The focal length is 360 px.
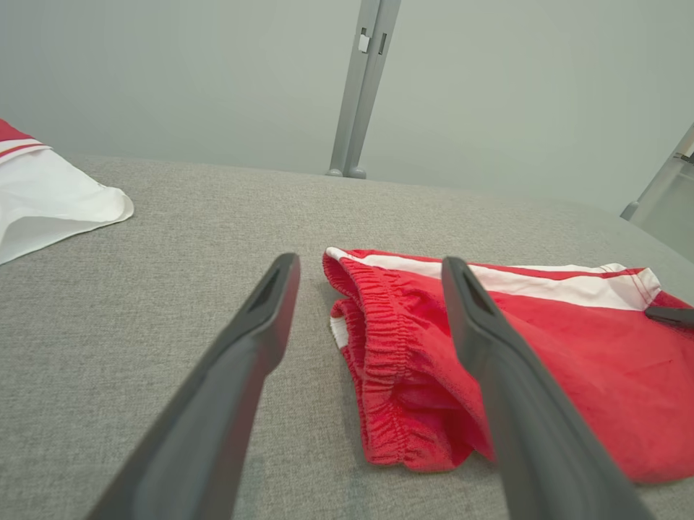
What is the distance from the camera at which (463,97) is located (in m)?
0.693

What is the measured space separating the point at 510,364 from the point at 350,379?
0.133 metres

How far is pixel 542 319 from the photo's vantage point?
9.53 inches

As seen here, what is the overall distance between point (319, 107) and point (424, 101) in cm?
21.4

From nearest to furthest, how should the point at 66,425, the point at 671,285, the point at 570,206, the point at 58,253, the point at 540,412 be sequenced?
1. the point at 540,412
2. the point at 66,425
3. the point at 58,253
4. the point at 671,285
5. the point at 570,206

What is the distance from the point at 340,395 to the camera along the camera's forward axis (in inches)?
7.19

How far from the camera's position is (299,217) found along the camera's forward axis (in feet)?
0.998

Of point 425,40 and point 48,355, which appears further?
point 425,40

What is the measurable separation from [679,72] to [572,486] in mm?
1151

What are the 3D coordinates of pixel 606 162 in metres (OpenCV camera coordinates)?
(0.693, -0.260, 0.897)

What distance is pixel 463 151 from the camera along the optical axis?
77.4 centimetres

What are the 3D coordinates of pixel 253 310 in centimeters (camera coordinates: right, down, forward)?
(-2.1, 1.1, 8.2)

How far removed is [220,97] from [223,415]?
0.626 meters

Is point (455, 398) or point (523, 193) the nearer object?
point (455, 398)

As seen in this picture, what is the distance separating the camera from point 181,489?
0.054 meters

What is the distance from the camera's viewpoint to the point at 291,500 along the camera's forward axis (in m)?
0.145

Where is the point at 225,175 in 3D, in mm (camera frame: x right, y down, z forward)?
(-121, -85, 352)

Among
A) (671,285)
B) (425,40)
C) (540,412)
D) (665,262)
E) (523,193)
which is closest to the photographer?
(540,412)

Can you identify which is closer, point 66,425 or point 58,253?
point 66,425

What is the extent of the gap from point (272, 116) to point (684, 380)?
632 millimetres

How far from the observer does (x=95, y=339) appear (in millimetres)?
177

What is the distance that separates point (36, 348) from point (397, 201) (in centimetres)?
31.5

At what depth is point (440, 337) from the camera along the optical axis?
16.4 cm
